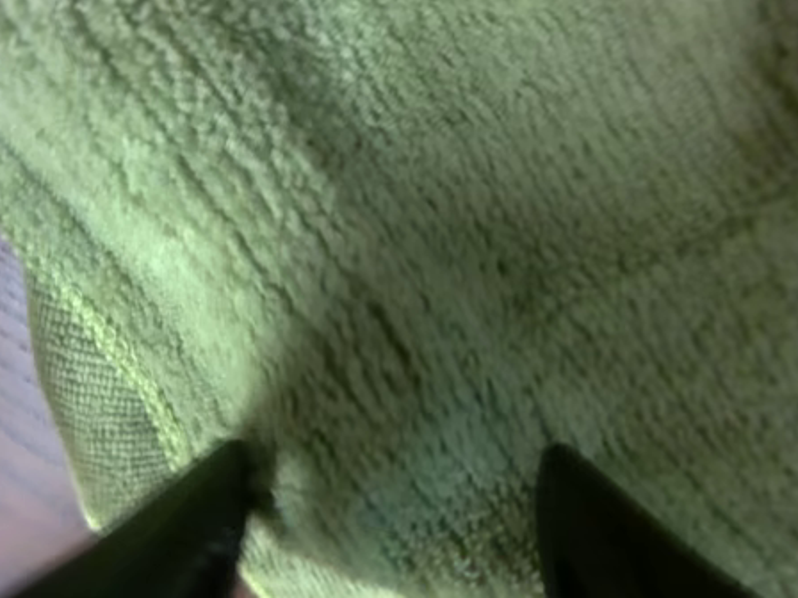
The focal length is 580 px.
pre-approach TCP alignment for the cloth @ x=442, y=214 (cm):
right 0.8, then up 4.2
the cloth @ x=442, y=214 forward offset from the jaw tips along the approach axis (cm):
1.6
